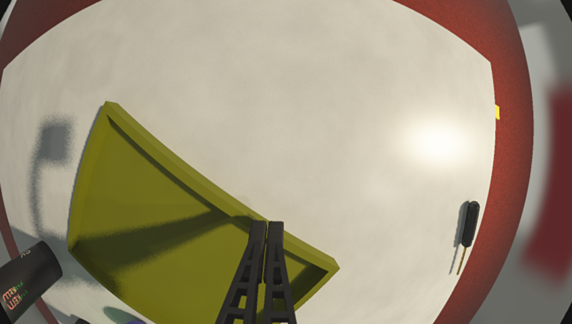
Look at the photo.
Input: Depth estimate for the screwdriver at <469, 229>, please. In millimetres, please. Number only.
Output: 148
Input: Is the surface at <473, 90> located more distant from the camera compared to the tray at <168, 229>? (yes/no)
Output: Yes
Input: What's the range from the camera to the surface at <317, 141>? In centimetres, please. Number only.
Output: 12.2
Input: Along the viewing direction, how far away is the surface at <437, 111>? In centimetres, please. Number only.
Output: 13.2
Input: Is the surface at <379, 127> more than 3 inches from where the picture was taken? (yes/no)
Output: Yes
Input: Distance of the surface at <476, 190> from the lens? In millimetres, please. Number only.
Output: 156
